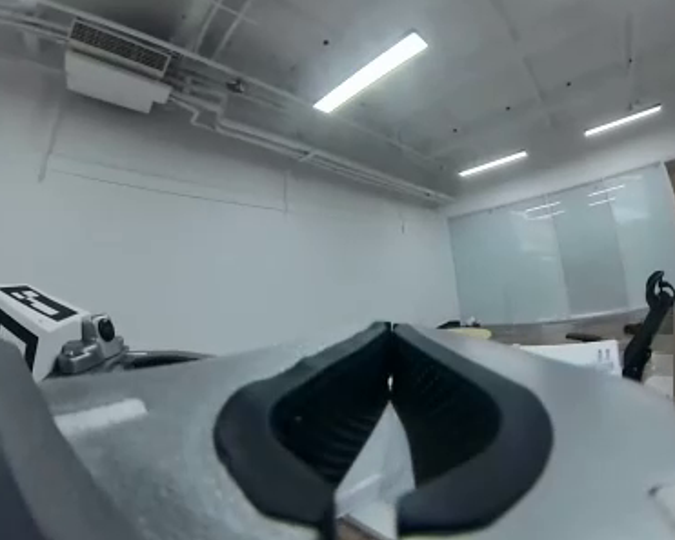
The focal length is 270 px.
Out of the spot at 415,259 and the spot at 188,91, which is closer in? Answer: The spot at 188,91.
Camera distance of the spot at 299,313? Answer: Approximately 338cm.
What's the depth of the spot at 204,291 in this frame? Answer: Approximately 277cm.
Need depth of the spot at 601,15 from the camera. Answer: Approximately 119cm.
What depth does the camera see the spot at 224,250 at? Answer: Approximately 291cm.
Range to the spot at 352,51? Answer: Approximately 231cm.
